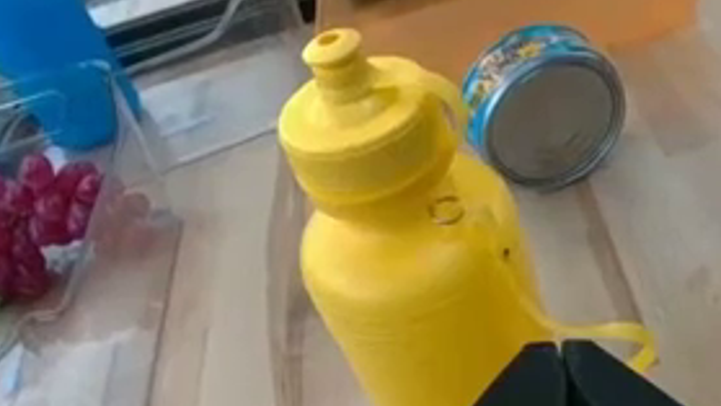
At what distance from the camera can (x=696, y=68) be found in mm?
498

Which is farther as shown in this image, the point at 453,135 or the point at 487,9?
the point at 487,9

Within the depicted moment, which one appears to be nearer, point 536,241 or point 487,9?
point 536,241

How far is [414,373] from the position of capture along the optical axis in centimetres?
26.3

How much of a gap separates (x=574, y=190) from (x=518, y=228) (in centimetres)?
20.7

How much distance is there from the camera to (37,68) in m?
0.614

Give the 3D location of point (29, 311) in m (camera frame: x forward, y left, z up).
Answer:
(0.531, 0.194, -0.065)

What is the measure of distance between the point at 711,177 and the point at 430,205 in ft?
0.801

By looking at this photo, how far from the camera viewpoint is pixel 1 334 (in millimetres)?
527

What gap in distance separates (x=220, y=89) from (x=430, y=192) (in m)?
0.465

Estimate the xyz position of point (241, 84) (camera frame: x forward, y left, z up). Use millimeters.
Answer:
(677, 89, 92)

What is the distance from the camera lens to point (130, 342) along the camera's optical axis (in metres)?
0.481

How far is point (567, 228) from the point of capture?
1.409 ft

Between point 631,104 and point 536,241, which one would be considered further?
point 631,104

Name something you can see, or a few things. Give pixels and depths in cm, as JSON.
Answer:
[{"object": "yellow bottle", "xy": [401, 244], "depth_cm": 24.5}, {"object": "blue tuna can", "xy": [541, 112], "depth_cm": 42.8}]

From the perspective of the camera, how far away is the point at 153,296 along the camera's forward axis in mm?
507

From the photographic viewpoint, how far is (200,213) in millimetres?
559

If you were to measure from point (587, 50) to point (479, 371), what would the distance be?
0.693ft
